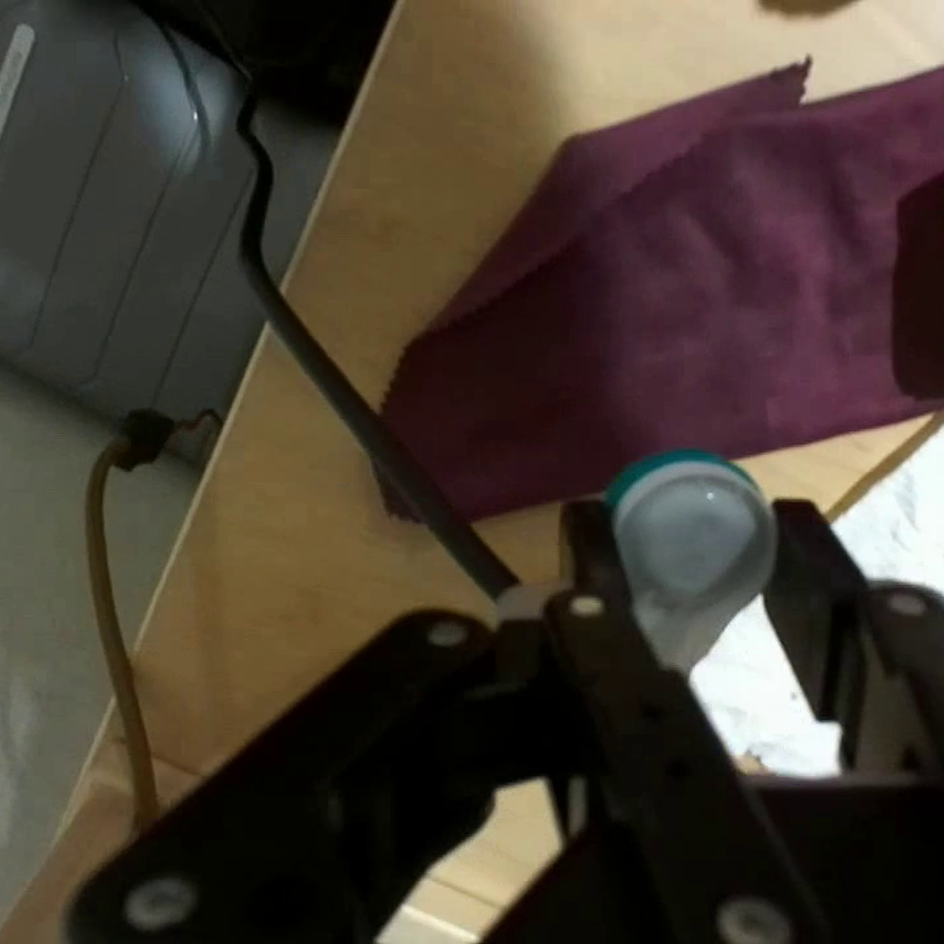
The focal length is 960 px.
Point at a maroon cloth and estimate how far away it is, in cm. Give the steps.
Location: (706, 306)
Edges: (695, 99), (776, 447)
Apparent span = sqrt((776 - 695)^2 + (447 - 99)^2) = 357 px
Real span: about 9.3 cm
Depth = focal length * real span / apparent span = 960 * 9.3 / 357 = 25.0 cm
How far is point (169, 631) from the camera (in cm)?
30.8
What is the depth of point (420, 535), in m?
0.29
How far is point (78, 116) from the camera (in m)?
0.78
